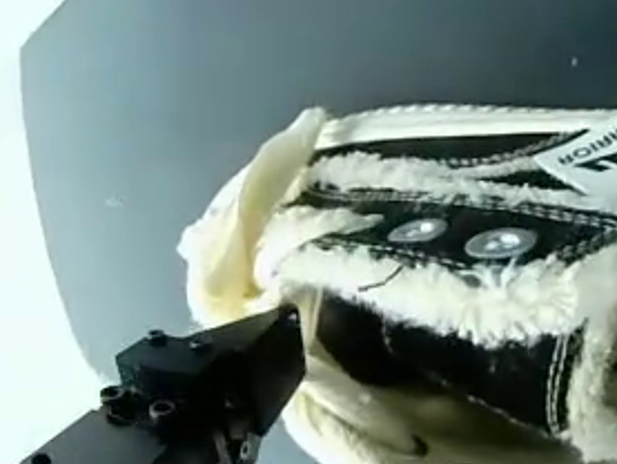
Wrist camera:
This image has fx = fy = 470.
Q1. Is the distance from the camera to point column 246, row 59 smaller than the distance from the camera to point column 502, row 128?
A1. no

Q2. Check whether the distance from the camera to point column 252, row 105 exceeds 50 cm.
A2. no

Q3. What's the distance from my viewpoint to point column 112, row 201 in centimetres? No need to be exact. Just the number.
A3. 34

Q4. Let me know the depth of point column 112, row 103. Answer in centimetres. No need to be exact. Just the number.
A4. 31

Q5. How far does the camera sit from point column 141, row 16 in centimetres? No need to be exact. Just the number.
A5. 26

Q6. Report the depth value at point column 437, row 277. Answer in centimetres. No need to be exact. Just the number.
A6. 8

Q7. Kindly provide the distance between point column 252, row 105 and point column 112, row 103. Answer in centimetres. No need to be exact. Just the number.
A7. 15

